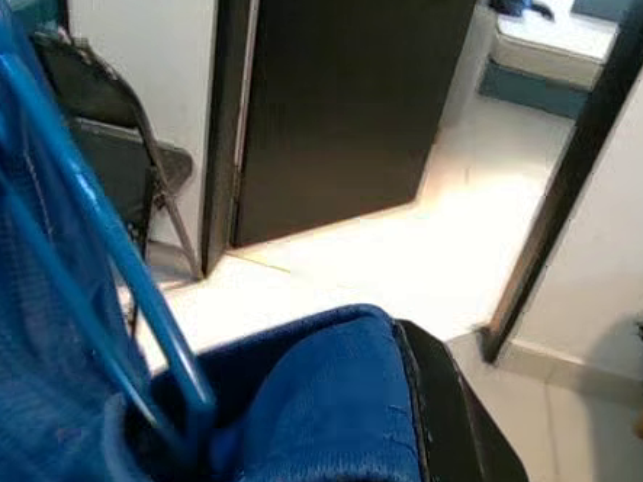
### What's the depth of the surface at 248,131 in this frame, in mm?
1312 millimetres.

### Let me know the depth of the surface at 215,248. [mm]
1383 millimetres.

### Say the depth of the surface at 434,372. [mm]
83 millimetres.

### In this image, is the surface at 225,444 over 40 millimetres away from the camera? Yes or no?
Yes.

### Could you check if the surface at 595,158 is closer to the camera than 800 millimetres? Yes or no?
No.

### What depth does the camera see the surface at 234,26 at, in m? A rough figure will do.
1.06 metres.

